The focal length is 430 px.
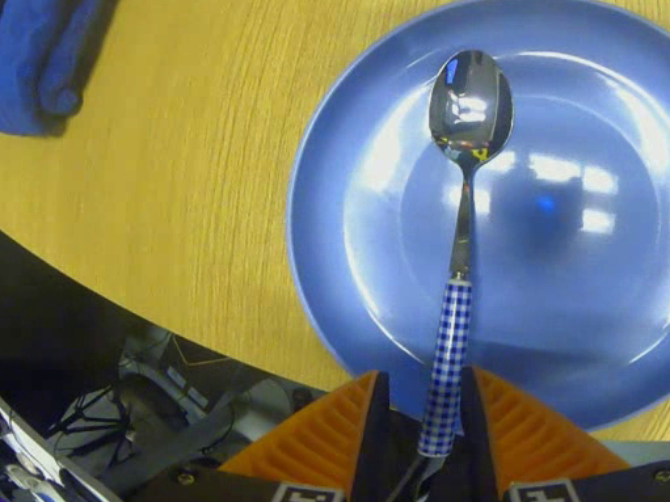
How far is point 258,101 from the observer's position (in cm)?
22.0

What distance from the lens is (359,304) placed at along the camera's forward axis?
19.3 cm

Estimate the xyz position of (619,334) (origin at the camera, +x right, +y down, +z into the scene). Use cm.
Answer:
(11.8, 4.5, 15.1)

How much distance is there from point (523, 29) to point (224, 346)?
25.1 centimetres

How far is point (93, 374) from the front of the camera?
1.168 metres

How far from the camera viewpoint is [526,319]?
17.1cm

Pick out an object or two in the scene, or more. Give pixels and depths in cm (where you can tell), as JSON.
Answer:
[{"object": "blue plate", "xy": [669, 114], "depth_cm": 13.1}, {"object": "folded blue cloth", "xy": [46, 41]}, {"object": "spoon", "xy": [467, 152], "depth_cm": 16.6}]

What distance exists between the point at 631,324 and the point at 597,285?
0.026 m

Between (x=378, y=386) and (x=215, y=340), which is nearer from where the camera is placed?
(x=378, y=386)

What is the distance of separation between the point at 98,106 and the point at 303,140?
0.232 meters

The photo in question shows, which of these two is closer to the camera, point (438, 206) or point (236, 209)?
point (438, 206)

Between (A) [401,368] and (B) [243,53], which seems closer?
(A) [401,368]

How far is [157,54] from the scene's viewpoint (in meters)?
0.255

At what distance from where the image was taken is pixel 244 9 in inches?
8.68

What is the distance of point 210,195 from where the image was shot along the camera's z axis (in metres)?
0.241

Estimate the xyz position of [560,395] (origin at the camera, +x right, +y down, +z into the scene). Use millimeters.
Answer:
(94, 76, 160)

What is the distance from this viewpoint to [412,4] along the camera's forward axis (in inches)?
6.99

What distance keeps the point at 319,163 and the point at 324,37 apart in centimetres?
8.8
